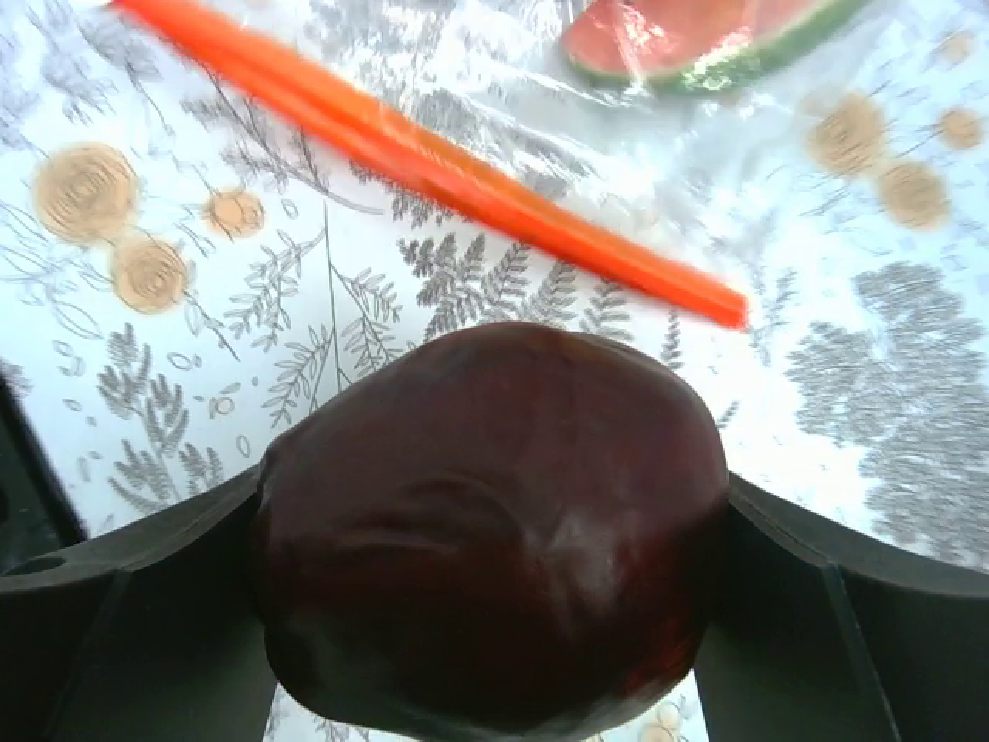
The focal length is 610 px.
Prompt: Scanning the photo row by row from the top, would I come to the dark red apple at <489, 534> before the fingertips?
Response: no

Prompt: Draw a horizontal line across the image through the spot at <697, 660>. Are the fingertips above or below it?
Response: above

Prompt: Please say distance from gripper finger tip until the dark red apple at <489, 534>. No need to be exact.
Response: 0.07 metres

